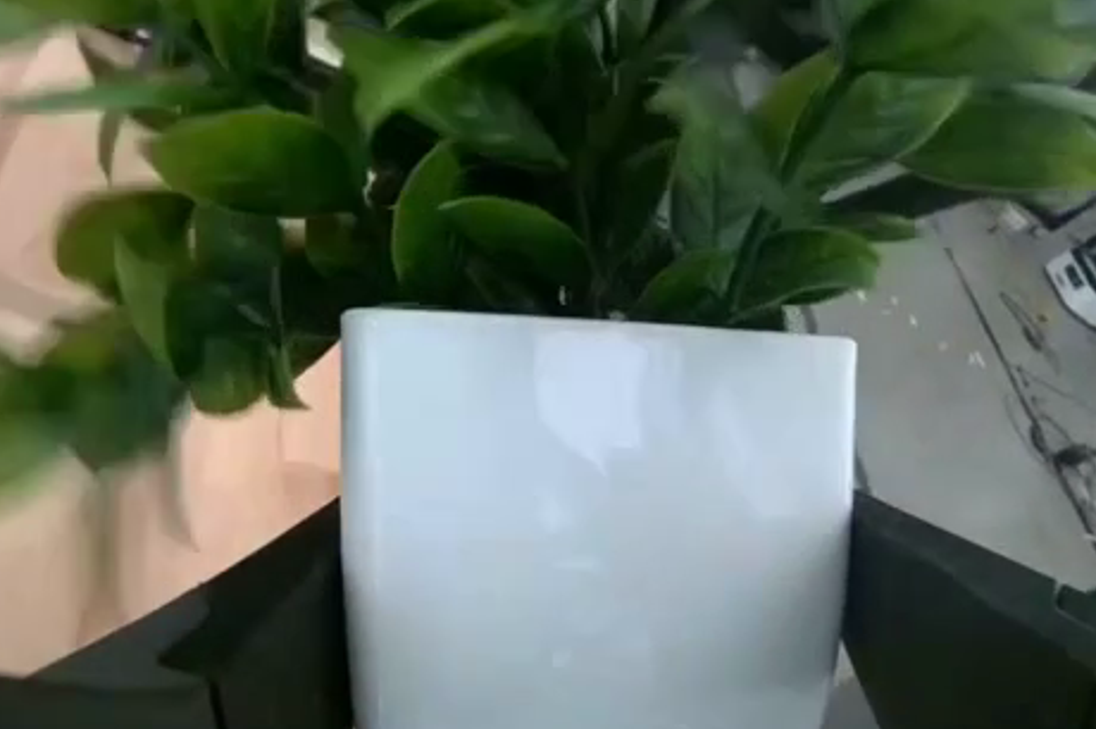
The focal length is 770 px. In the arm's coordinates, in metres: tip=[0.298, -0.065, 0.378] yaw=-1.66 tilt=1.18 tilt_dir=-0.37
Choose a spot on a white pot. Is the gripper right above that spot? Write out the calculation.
White pot: at (599, 463)
Where the gripper would land: (611, 533)
Offset right in the picture ≈ -0.019 m
Offset up in the picture ≈ -0.011 m (measured parallel to the ground, though from here the point appears above the landing spot)
Picture right, in the arm's axes = (cos(yaw), sin(yaw)) = (cos(-1.66), sin(-1.66)) = (-0.089, -0.996)
Picture up, in the arm's axes = (-sin(yaw), cos(yaw)) = (0.996, -0.089)
Move = offset right × picture right + offset up × picture up = -0.019 × (-0.089, -0.996) + (-0.011) × (0.996, -0.089) = (-0.009, 0.020) m
New position = tip + move = (0.298, -0.065) + (-0.009, 0.020) = (0.289, -0.045) m
Distance to move = √((-0.009)² + 0.020²) = 0.022 m
Lined up (within 0.02 m)? 0.022 ≥ 0.02, so no
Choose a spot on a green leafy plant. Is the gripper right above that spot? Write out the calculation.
Green leafy plant: at (313, 160)
Where the gripper would land: (611, 533)
Offset right in the picture ≈ -0.055 m
Offset up in the picture ≈ 0.022 m
Picture right, in the arm's axes = (cos(yaw), sin(yaw)) = (cos(-1.66), sin(-1.66)) = (-0.089, -0.996)
Picture up, in the arm's axes = (-sin(yaw), cos(yaw)) = (0.996, -0.089)
Move = offset right × picture right + offset up × picture up = -0.055 × (-0.089, -0.996) + 0.022 × (0.996, -0.089) = (0.027, 0.053) m
New position = tip + move = (0.298, -0.065) + (0.027, 0.053) = (0.325, -0.012) m
Distance to move = √(0.027² + 0.053²) = 0.059 m
Lined up (within 0.02 m)? 0.059 ≥ 0.02, so no
